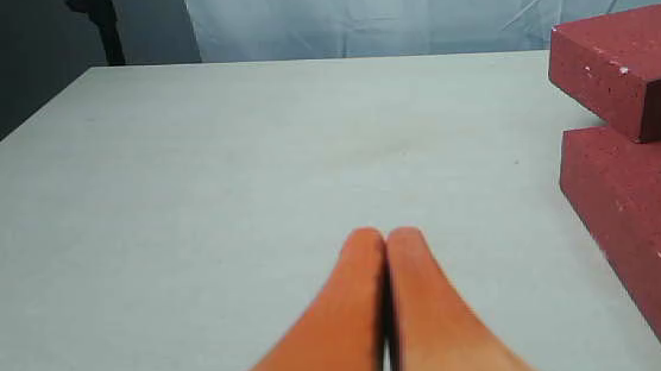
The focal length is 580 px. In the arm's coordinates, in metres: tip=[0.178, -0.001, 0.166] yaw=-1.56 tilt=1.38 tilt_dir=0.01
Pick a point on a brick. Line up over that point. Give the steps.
Brick: pixel (650, 68)
Going straight down, the gripper lands: below the picture
Gap right in the picture ≈ 0.179 m
Gap up in the picture ≈ 0.270 m
Picture right, in the arm's axes = (cos(yaw), sin(yaw)) = (cos(-1.56), sin(-1.56)) = (0.011, -1.000)
Picture up, in the arm's axes = (-sin(yaw), cos(yaw)) = (1.000, 0.011)
Move = gap right × picture right + gap up × picture up = 0.179 × (0.011, -1.000) + 0.270 × (1.000, 0.011) = (0.272, -0.176) m
Target = tip + move = (0.178, -0.001) + (0.272, -0.176) = (0.450, -0.177) m
Distance to move = √(0.272² + (-0.176)²) = 0.324 m
Lined up already (within 0.02 m)? 0.324 ≥ 0.02, so no
